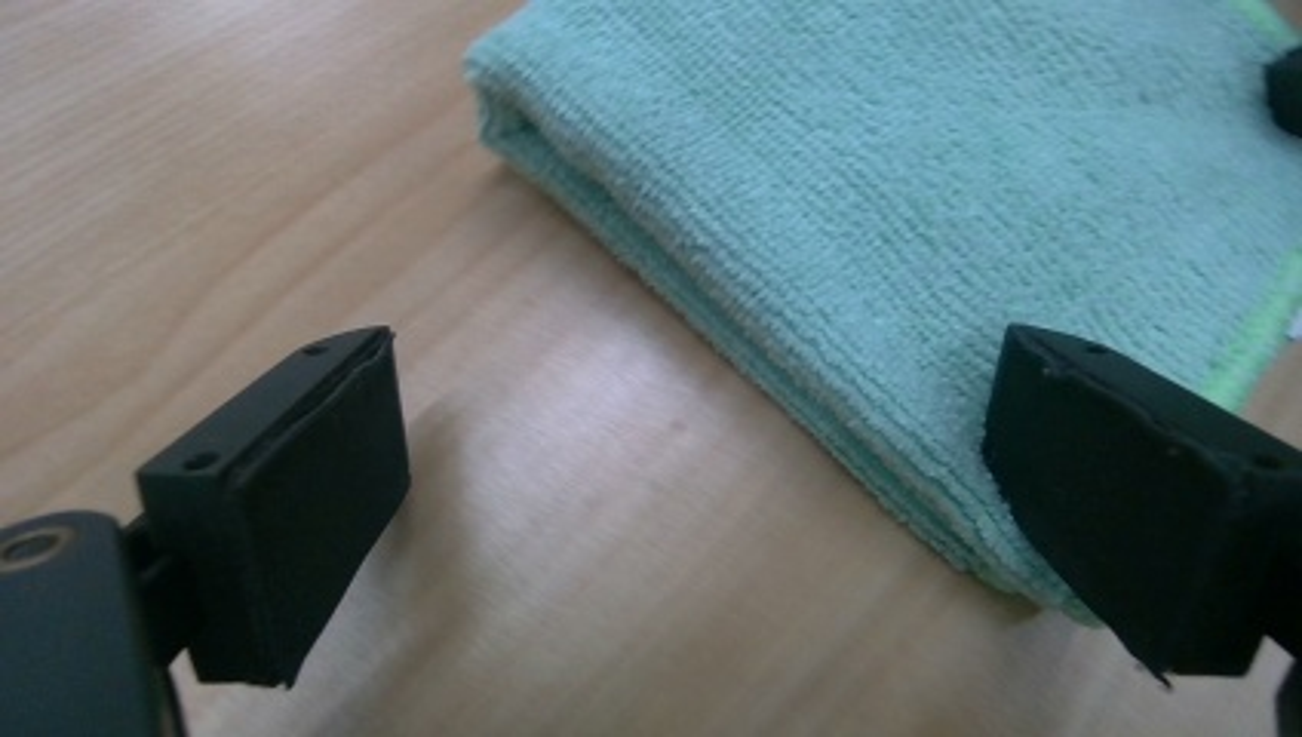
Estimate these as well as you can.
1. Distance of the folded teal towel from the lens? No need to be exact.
11 cm
